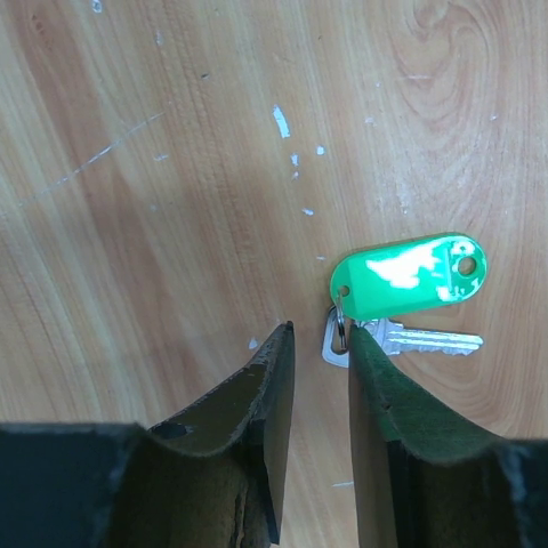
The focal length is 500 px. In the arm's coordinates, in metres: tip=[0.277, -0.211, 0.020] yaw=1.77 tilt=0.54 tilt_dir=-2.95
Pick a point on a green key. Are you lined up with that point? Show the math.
Green key: at (400, 279)
Where the gripper would land: (321, 320)
Offset right in the image ≈ 0.024 m
Offset up in the image ≈ 0.016 m
Image right, in the arm's axes = (cos(yaw), sin(yaw)) = (cos(1.77), sin(1.77)) = (-0.198, 0.980)
Image up, in the arm's axes = (-sin(yaw), cos(yaw)) = (-0.980, -0.198)
Move = offset right × image right + offset up × image up = 0.024 × (-0.198, 0.980) + 0.016 × (-0.980, -0.198) = (-0.020, 0.020) m
New position = tip + move = (0.277, -0.211) + (-0.020, 0.020) = (0.257, -0.191) m
Distance to move = √((-0.020)² + 0.020²) = 0.028 m
Lined up (within 0.02 m)? 0.028 ≥ 0.02, so no
